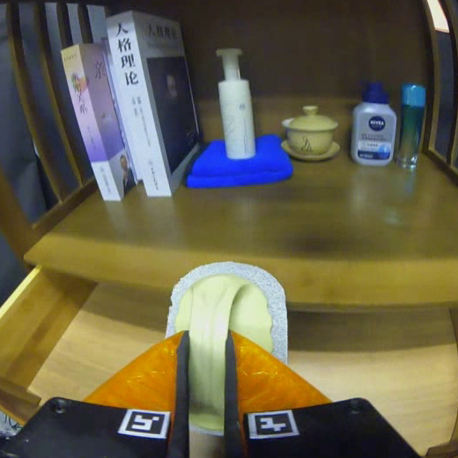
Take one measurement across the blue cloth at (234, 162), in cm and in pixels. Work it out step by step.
True span: about 12.6 cm
Opposite edges: (191, 168), (287, 156)
Span in pixels = sqrt((287 - 191)^2 + (168 - 156)^2) = 97 px
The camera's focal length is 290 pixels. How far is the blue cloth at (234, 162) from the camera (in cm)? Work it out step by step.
Distance = focal length * true span / span in pixels = 290 * 12.6 / 97 = 37.7 cm
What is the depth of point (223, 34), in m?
0.371
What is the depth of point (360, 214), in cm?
27.4
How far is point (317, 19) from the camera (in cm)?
31.7
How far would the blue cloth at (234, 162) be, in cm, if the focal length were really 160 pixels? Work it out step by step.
Distance = focal length * true span / span in pixels = 160 * 12.6 / 97 = 20.8 cm
